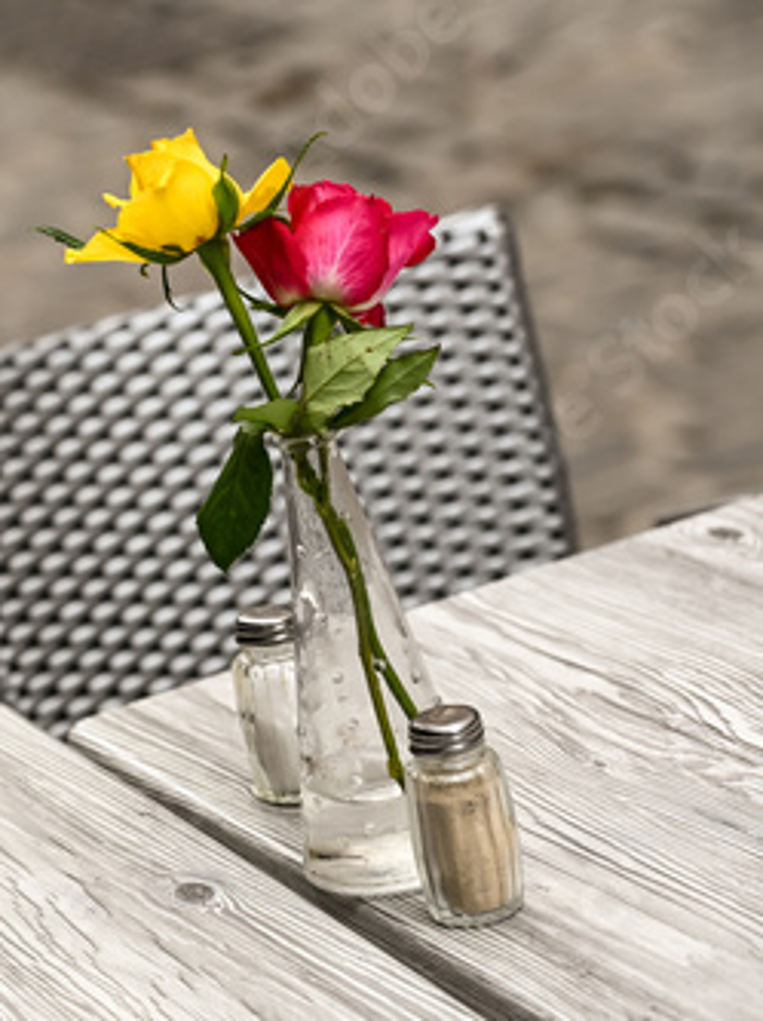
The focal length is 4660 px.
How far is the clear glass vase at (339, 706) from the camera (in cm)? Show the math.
Endpoints: (334, 440), (357, 897)
Actual span ≈ 17.8 cm
Span in pixels = √((357 - 334)² + (897 - 440)²) = 458 px
Distance from the camera = focal length · actual span / span in pixels = 4660 · 17.8 / 458 = 181.1 cm
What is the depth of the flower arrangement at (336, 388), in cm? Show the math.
Endpoints: (105, 193), (402, 787)
Actual span ≈ 25.0 cm
Span in pixels = √((402 - 105)² + (787 - 193)²) = 664 px
Distance from the camera = focal length · actual span / span in pixels = 4660 · 25.0 / 664 = 175.5 cm
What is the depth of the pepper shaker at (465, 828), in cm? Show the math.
Endpoints: (449, 703), (478, 927)
Actual span ≈ 8.6 cm
Span in pixels = √((478 - 449)² + (927 - 703)²) = 226 px
Distance from the camera = focal length · actual span / span in pixels = 4660 · 8.6 / 226 = 177.3 cm
